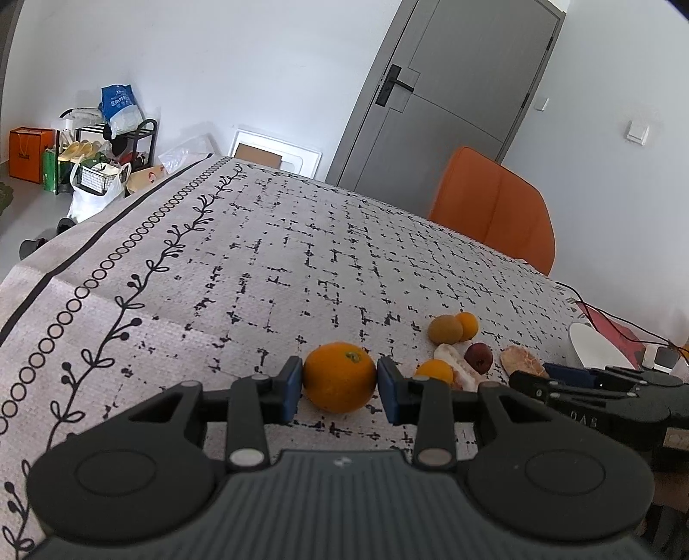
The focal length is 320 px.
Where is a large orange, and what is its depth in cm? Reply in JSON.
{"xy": [339, 377], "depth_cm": 13.4}
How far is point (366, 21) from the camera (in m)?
1.161
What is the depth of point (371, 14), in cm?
113.7
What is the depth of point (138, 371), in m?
0.132
